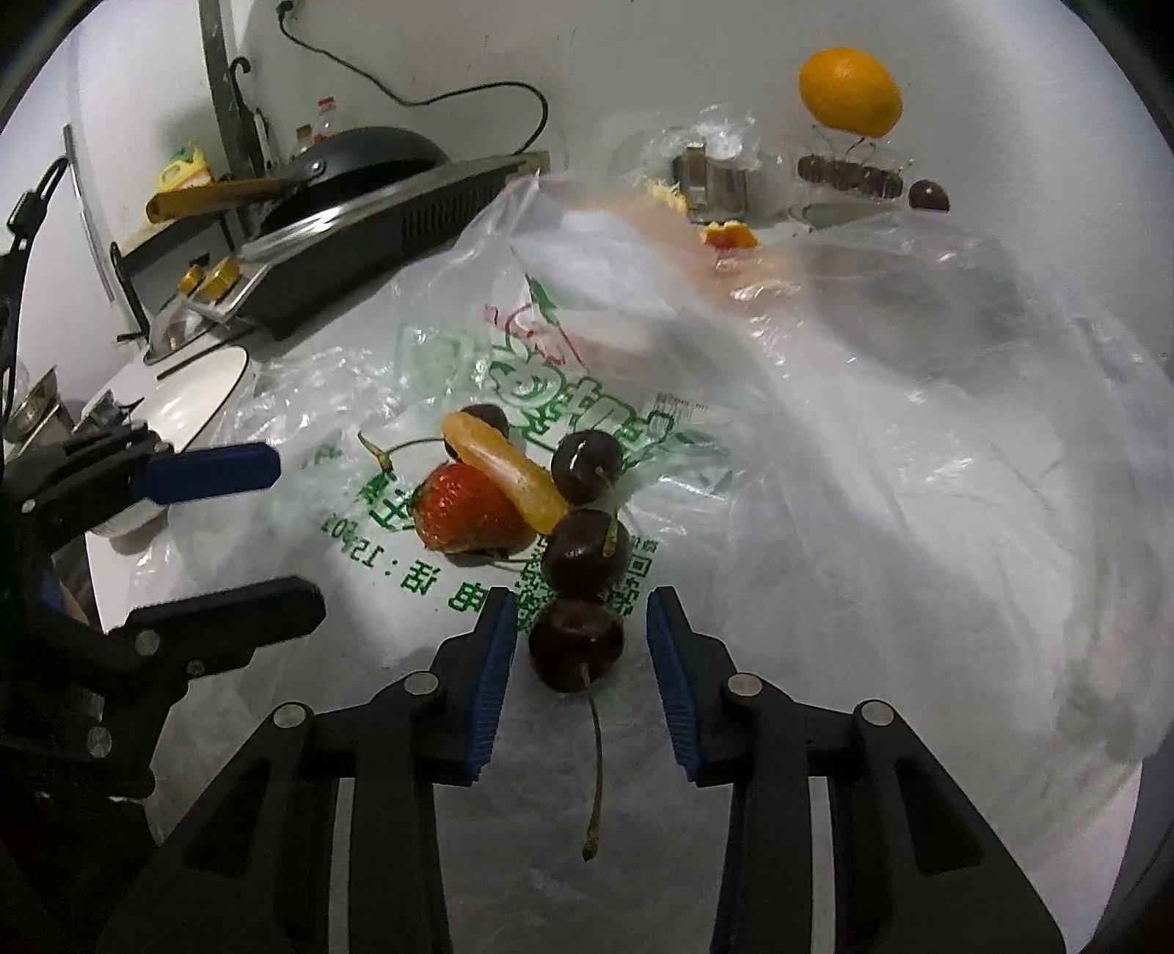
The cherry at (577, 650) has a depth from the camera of 11.1 cm.
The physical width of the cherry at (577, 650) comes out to 2.4 cm.
